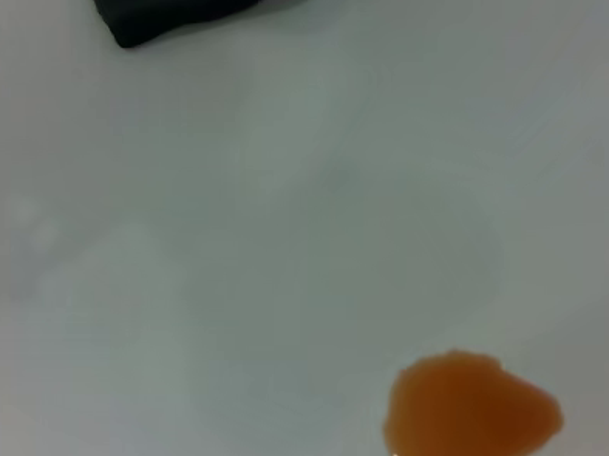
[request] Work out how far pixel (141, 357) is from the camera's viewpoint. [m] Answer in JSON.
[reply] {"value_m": 0.298}
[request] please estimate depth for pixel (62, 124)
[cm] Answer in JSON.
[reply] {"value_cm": 32.8}
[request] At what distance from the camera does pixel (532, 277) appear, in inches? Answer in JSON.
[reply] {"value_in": 11.8}
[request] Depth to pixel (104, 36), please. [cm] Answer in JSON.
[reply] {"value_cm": 34.0}
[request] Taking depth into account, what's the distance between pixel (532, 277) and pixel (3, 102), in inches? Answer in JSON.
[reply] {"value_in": 7.5}
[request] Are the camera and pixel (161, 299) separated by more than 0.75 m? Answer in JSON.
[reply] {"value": false}
